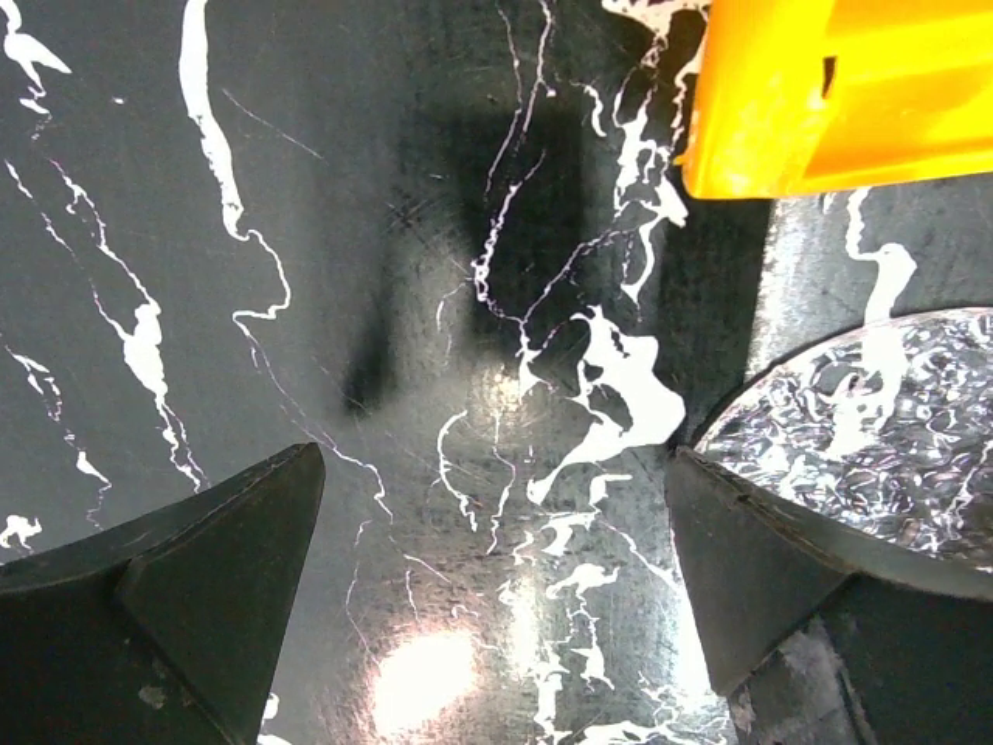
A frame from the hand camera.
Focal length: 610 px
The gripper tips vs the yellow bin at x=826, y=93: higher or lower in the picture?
lower
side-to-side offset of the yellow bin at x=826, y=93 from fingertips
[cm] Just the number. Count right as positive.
4.0
